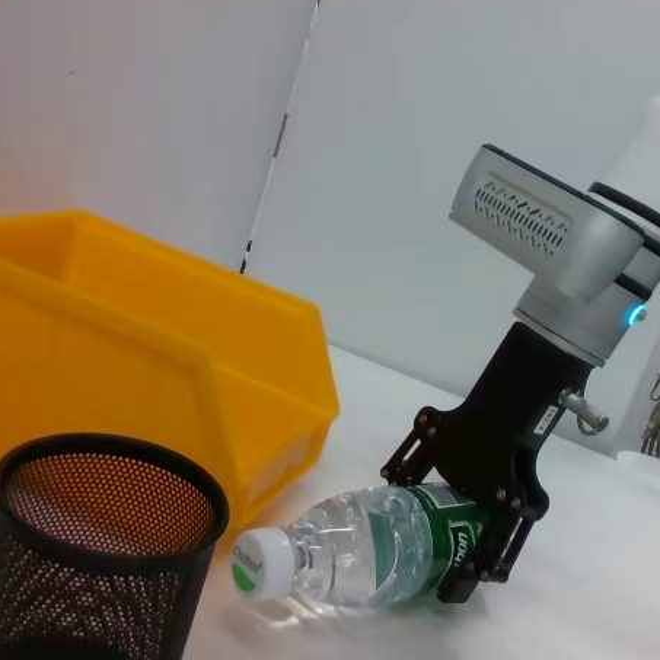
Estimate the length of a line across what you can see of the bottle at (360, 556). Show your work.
Actual size ≈ 5.2 cm
Edge pixels: (352, 493), (366, 604)
Size in pixels = √((366 − 352)² + (604 − 493)²) = 112 px
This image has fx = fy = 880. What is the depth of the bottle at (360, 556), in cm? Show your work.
Depth = focal length × actual size ÷ size in pixels = 880 × 5.2 ÷ 112 = 40.9 cm
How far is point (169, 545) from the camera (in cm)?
35.5
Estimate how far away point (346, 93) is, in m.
0.84
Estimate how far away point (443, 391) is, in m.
0.85
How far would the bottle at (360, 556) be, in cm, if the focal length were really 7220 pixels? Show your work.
Depth = focal length × actual size ÷ size in pixels = 7220 × 5.2 ÷ 112 = 335.2 cm
